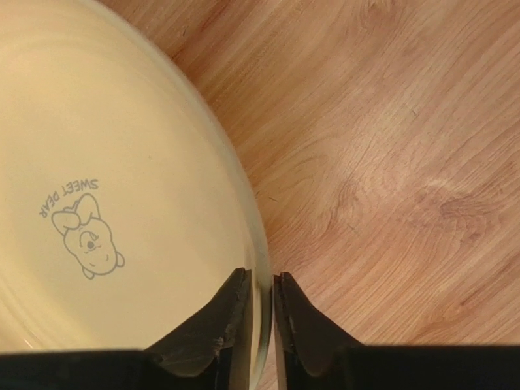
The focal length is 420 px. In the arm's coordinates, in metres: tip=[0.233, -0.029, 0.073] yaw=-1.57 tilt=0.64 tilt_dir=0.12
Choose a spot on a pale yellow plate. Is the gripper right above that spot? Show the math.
Pale yellow plate: at (69, 181)
Where the gripper would land: (274, 238)
Offset right in the picture ≈ -0.090 m
Offset up in the picture ≈ 0.030 m
Picture right, in the arm's axes = (cos(yaw), sin(yaw)) = (cos(-1.57), sin(-1.57)) = (0.001, -1.000)
Picture up, in the arm's axes = (-sin(yaw), cos(yaw)) = (1.000, 0.001)
Move = offset right * picture right + offset up * picture up = -0.090 * (0.001, -1.000) + 0.030 * (1.000, 0.001) = (0.030, 0.090) m
New position = tip + move = (0.233, -0.029) + (0.030, 0.090) = (0.263, 0.061) m
Distance to move = sqrt(0.030^2 + 0.090^2) = 0.095 m
Lined up (within 0.02 m)? 0.095 >= 0.02, so no
